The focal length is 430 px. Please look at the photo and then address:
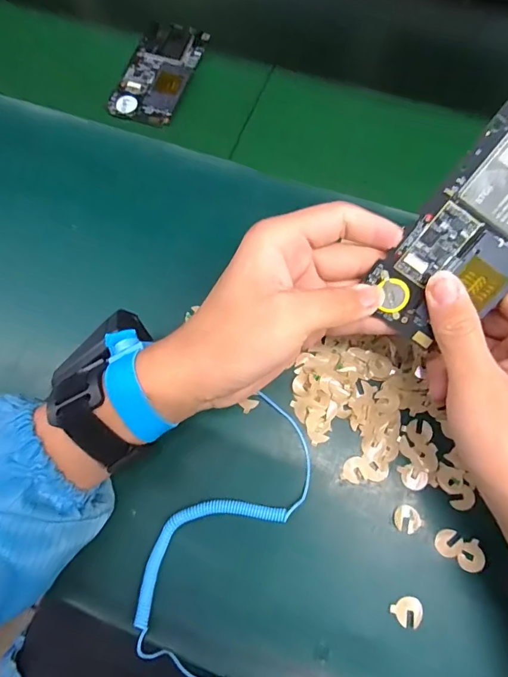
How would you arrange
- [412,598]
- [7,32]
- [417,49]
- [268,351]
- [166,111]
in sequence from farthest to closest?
[417,49] → [7,32] → [166,111] → [412,598] → [268,351]

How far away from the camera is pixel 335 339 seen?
0.33 m

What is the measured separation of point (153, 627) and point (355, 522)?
14.8cm

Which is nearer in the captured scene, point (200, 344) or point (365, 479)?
point (200, 344)

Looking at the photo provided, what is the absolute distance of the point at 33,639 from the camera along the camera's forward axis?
16.21 inches

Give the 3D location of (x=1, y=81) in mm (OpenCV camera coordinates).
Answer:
(-357, -363, 601)

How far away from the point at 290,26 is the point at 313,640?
1.00 m

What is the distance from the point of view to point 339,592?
0.920ft

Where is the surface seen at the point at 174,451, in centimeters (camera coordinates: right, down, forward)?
(-5.7, 8.2, 30.9)

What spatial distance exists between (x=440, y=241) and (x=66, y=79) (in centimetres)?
67.6

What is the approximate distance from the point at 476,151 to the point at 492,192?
22mm

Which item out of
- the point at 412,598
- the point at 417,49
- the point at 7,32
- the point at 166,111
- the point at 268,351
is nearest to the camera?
the point at 268,351

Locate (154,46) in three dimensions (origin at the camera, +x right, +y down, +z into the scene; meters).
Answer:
(-0.100, -0.292, 0.425)

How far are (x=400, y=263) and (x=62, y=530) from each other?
25.4 cm

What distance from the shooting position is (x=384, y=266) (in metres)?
0.25

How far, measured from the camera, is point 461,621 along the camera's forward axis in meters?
0.27

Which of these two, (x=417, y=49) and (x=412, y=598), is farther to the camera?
(x=417, y=49)

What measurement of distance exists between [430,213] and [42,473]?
0.26 metres

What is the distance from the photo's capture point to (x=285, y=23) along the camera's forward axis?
0.84 m

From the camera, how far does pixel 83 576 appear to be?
0.938 feet

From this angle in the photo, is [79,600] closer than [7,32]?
Yes

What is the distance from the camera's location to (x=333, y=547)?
28.8 centimetres

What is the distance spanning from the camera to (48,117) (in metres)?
0.40
